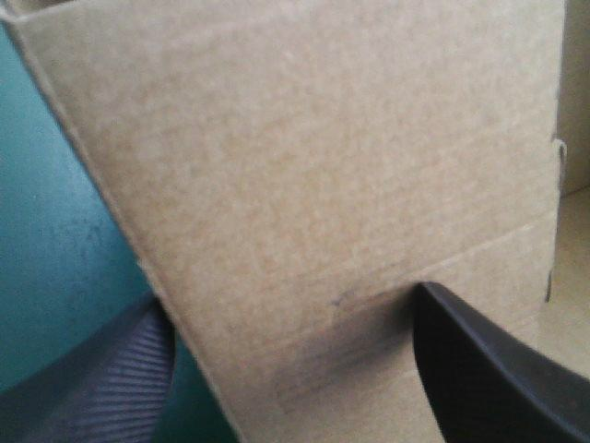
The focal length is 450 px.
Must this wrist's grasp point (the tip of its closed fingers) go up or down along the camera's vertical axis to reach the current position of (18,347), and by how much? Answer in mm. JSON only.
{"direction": "down", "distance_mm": 66}

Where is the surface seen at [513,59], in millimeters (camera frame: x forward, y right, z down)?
(100, 48, -30)

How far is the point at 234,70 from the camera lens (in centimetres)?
8.3

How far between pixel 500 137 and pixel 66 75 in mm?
92

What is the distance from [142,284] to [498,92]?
0.294m

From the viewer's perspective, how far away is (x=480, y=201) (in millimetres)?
114

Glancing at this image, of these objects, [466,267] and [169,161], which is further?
[466,267]

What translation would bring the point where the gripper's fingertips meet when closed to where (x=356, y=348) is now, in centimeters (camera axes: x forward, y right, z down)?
(0.2, 1.6, 0.8)

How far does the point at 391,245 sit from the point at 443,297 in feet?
0.054

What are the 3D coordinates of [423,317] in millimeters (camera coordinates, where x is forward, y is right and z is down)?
(111, 32, 29)

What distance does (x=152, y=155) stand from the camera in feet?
0.278

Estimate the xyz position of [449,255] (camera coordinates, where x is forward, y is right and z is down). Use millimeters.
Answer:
(118, 41, 15)

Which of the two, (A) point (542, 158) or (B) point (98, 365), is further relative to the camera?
(A) point (542, 158)

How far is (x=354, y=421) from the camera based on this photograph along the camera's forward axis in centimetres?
13.5

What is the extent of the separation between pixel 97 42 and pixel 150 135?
1.7cm

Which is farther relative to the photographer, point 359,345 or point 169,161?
point 359,345

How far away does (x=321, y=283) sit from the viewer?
10.9cm

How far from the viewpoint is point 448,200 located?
11.0 cm

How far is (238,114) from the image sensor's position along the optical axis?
0.087 m

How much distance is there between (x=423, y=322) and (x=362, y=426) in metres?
0.047

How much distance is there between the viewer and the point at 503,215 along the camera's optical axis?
11.8 cm

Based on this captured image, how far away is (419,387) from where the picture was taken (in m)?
0.137

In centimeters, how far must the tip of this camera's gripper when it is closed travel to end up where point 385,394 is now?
3.9

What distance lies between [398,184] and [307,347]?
0.048m

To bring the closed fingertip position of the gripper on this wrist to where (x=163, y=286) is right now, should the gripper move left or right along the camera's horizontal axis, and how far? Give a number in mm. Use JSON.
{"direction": "left", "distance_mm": 29}
